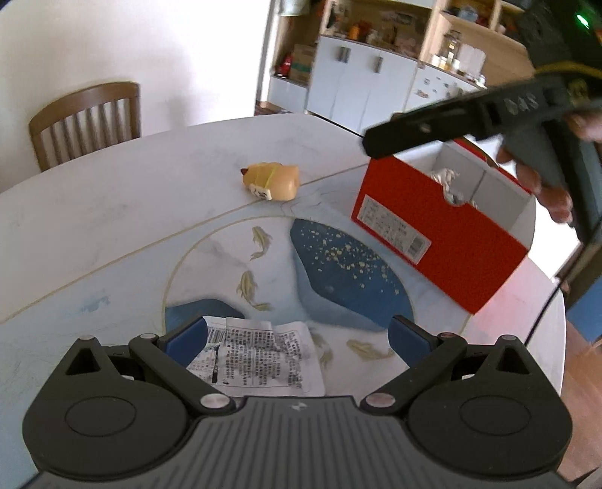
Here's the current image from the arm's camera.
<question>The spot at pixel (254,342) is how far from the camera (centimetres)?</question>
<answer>approx. 19.8 cm</answer>
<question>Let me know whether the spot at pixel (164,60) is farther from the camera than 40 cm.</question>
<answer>yes</answer>
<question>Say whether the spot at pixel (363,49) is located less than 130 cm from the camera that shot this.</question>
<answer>no</answer>
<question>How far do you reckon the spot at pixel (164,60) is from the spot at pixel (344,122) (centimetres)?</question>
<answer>approx. 172.9 cm</answer>
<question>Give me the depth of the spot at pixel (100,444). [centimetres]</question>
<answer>approx. 3.6 cm</answer>
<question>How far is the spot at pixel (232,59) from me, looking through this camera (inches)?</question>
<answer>approx. 39.8 in</answer>
